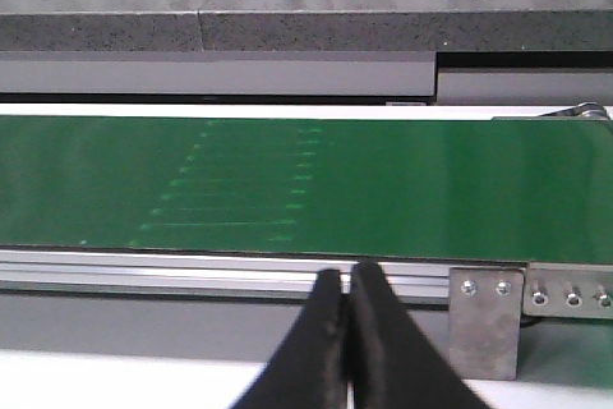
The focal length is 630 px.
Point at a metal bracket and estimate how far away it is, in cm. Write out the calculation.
Pixel: (488, 292)
Edges: (450, 320), (519, 324)
Size in pixels = √((519 - 450)² + (324 - 320)²) = 69 px
Actual size ≈ 3.2 cm
Distance = focal length · actual size / size in pixels = 630 · 3.2 / 69 = 29.2 cm
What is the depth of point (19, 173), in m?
0.381
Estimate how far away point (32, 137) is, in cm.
42.1
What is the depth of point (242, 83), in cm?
62.7
